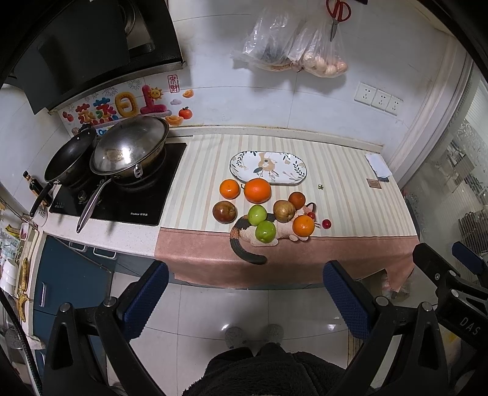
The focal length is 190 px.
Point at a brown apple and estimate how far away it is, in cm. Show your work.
Pixel: (224, 212)
Endpoints: (216, 203), (233, 221)
Size in pixels = √((233 - 216)² + (221 - 203)²) = 25 px
Actual size ≈ 7.0 cm
Distance from the camera = focal length · actual size / size in pixels = 190 · 7.0 / 25 = 53.2 cm
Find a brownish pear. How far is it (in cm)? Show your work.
Pixel: (284, 211)
Endpoints: (273, 211), (296, 211)
Size in pixels = 296 - 273 = 23 px
Actual size ≈ 6.7 cm
Distance from the camera = focal length · actual size / size in pixels = 190 · 6.7 / 23 = 55.3 cm
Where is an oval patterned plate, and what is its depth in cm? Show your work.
Pixel: (293, 175)
Endpoints: (229, 165), (308, 170)
Size in pixels = √((308 - 229)² + (170 - 165)²) = 79 px
Actual size ≈ 28.8 cm
Distance from the camera = focal length · actual size / size in pixels = 190 · 28.8 / 79 = 69.3 cm
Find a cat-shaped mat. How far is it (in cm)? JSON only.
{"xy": [249, 256], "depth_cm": 50.2}
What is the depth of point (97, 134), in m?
0.731
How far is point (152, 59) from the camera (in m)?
0.414
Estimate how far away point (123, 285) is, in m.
1.100
